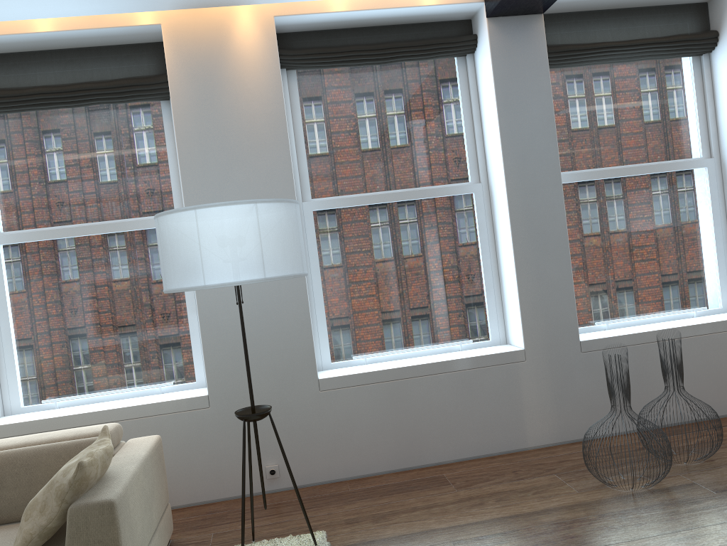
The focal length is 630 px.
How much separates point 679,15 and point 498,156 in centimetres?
185

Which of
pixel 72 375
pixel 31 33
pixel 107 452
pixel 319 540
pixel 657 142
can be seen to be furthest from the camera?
pixel 657 142

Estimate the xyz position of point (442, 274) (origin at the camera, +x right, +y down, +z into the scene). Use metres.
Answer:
(0.56, 0.01, 4.49)

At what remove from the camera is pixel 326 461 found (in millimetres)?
4058

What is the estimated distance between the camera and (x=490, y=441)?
4.20 m

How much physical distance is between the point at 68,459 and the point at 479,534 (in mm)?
2025

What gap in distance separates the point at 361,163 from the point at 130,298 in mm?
1828

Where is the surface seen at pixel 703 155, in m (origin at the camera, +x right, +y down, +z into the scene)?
(2.58, -0.89, 4.78)

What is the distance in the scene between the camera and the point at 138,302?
4.22 metres

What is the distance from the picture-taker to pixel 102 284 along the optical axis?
4189 millimetres

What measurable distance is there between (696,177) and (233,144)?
11.2 ft

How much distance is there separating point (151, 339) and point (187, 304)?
13.0 inches

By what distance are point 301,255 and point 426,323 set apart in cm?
171

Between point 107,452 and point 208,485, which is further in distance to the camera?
point 208,485

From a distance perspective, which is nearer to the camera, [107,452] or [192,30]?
[107,452]

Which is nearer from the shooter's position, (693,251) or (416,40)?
(416,40)

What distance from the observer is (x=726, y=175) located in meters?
4.72

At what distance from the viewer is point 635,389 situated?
14.2 feet

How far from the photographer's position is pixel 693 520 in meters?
2.97

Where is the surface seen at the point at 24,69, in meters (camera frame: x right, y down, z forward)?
(-2.19, -1.31, 4.07)

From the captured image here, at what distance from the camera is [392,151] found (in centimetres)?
447

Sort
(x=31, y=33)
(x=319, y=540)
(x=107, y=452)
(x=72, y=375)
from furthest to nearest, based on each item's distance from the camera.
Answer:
(x=72, y=375), (x=31, y=33), (x=319, y=540), (x=107, y=452)

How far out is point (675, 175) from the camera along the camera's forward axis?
472 cm
